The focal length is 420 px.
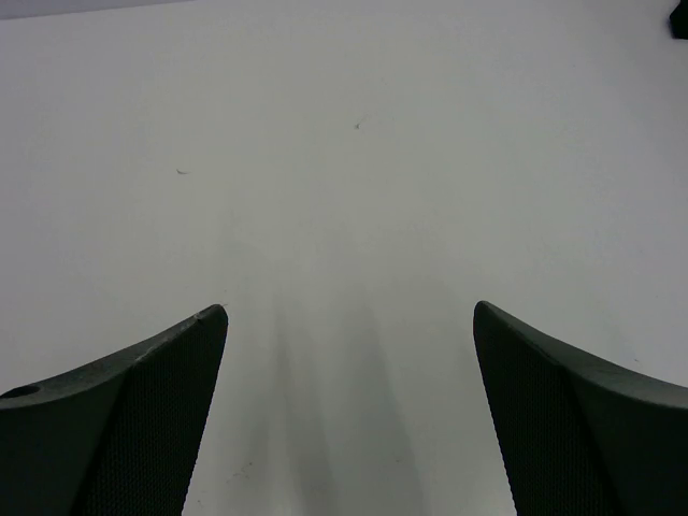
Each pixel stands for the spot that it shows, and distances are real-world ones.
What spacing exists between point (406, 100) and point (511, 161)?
9.5cm

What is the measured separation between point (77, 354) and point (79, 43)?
0.992 ft

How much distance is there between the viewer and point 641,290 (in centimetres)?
24.2

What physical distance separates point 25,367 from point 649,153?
1.368 feet

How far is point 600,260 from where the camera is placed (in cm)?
25.3

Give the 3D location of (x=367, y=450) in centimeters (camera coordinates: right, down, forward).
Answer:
(0.8, 9.1, 20.0)

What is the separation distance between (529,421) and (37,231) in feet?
0.986

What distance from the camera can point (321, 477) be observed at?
0.194m

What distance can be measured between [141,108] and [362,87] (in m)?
0.175

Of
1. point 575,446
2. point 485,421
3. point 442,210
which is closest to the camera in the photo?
point 575,446

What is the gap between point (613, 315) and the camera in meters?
0.234

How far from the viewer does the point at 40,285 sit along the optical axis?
9.74 inches

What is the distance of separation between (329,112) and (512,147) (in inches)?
5.42

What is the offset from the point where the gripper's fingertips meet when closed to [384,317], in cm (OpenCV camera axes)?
(2.1, 1.4, 8.6)

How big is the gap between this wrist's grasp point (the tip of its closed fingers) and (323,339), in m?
0.084

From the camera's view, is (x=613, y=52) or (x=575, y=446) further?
(x=613, y=52)

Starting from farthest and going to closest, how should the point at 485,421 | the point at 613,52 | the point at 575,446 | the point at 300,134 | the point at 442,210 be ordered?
the point at 613,52 → the point at 300,134 → the point at 442,210 → the point at 485,421 → the point at 575,446

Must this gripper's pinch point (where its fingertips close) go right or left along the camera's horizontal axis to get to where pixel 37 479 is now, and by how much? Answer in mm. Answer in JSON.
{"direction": "left", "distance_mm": 46}

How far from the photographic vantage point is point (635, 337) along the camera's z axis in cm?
22.8

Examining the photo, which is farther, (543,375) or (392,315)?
(392,315)

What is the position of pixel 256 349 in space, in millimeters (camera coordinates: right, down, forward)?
(-50, 48, 226)

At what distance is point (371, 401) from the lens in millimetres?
212

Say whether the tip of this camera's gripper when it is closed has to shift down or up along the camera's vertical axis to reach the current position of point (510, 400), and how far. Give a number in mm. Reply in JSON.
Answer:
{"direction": "down", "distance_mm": 21}

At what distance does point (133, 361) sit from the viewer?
9.5 cm

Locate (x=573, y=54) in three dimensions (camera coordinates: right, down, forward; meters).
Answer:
(0.193, -0.177, 0.359)

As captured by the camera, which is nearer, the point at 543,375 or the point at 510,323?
the point at 543,375

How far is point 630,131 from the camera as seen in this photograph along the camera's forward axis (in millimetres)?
309
